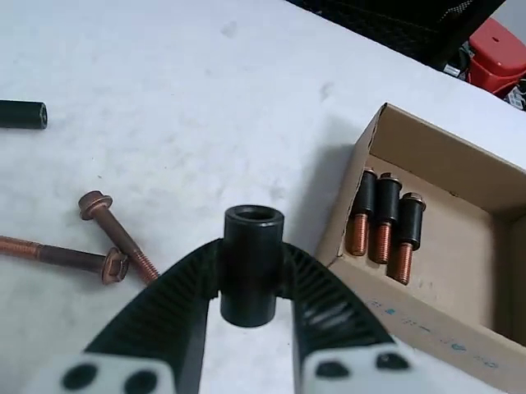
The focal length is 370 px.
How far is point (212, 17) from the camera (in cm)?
37.6
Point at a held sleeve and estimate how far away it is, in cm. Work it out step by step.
Pixel: (251, 263)
Opposite edges: (254, 205), (254, 327)
Span in the image = 327 - 205 = 122 px
Real span ≈ 4.2 cm
Distance from the camera = focal length * real span / span in the image = 370 * 4.2 / 122 = 12.7 cm
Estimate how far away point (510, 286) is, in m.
0.278
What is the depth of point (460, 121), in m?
0.380
